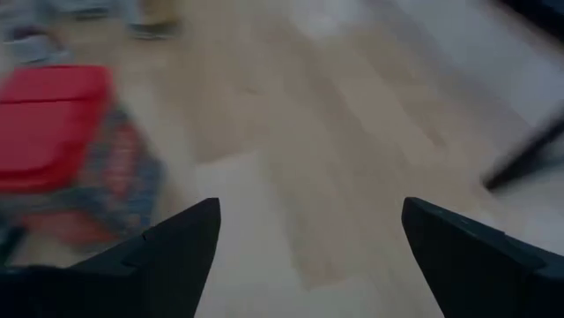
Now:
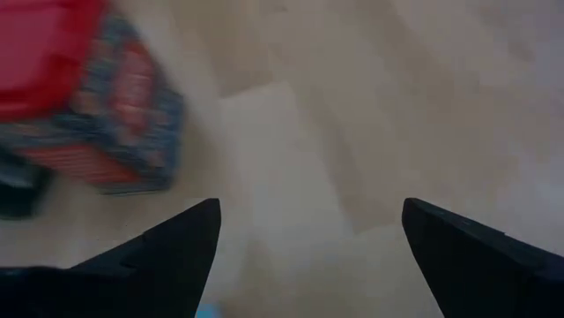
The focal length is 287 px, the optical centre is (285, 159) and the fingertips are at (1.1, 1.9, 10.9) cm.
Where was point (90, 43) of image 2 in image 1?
[93, 131]
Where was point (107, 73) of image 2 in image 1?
[102, 152]
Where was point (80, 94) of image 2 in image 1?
[78, 173]
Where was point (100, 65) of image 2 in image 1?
[97, 147]
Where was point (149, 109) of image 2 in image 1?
[131, 177]
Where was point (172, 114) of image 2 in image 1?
[150, 179]
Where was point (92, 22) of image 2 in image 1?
[96, 114]
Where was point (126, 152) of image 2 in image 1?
[110, 217]
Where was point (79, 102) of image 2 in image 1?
[77, 178]
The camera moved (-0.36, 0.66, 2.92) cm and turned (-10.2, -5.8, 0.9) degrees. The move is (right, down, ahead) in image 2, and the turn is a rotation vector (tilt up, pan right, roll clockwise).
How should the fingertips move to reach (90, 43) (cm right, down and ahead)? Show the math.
In image 1: (93, 131)
Lens distortion: small
Corrected for the turn = (93, 131) rotated by (10.2, 5.8, -0.9) degrees = (127, 84)
Shift in y = 84 - 43 = 41 px
Pixels from centre = 84 - 159 = -75 px
Depth = (focal length * move down - pixels from centre * move ahead) / shift = (287 * 0.66 - (-75) * 2.92) / 41 = (189.42 - (-219)) / 41 = 408.42 / 41 = 10.0 cm
Right of the camera ≈ -6.9 cm
Down from the camera ≈ -4.1 cm
Offset = (right, down, depth) - fingertips = (-6.9, -4.1, 10.0) - (1.1, 1.9, 10.9) = (-8.0, -6.0, -0.9) cm
Between the fingers? no
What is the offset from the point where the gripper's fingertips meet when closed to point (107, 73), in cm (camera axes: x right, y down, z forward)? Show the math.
In image 1: (102, 152)
Lens distortion: small
Corrected for the turn = (102, 152) rotated by (10.2, 5.8, -0.9) degrees = (137, 105)
Shift in y = 105 - 73 = 32 px
Pixels from centre = 105 - 159 = -54 px
Depth = (focal length * move down - pixels from centre * move ahead) / shift = (287 * 0.66 - (-54) * 2.92) / 32 = (189.42 - (-157.68)) / 32 = 347.1 / 32 = 10.8 cm
Right of the camera = (x - centre x) * depth / focal length = (107 - 285) * 10.8 / 287 = -6.7 cm
Down from the camera = (y - centre y) * depth / focal length = (73 - 159) * 10.8 / 287 = -3.2 cm
Offset = (right, down, depth) - fingertips = (-6.7, -3.2, 10.8) - (1.1, 1.9, 10.9) = (-7.8, -5.1, -0.1) cm
Between the fingers? no
